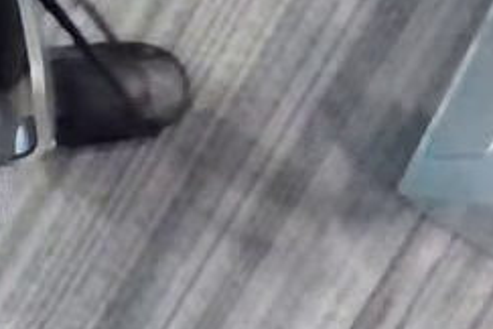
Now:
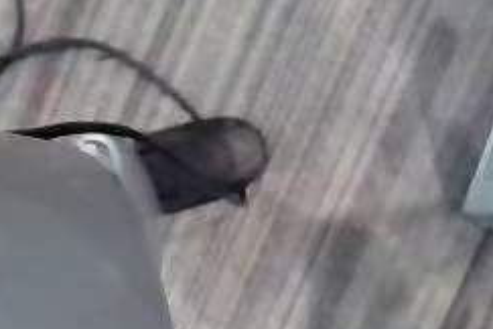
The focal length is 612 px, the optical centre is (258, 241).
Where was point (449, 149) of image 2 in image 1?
[392, 121]
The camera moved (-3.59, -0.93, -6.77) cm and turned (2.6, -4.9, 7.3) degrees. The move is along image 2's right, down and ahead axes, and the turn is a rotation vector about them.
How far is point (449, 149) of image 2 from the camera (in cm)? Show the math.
In image 1: (392, 121)
Lens distortion: small
Corrected for the turn = (392, 121) rotated by (-2.6, 4.9, -7.3) degrees = (432, 128)
Shift in y = 128 − 149 = -21 px
Pixels from centre = 128 − 241 = -113 px
Depth = (focal length × move down − pixels from centre × move ahead) / shift = (612 × (-0.93) − (-113) × (-6.77)) / (-21) = (-569.16 − 765.01) / (-21) = -1334.17 / (-21) = 63.5 cm
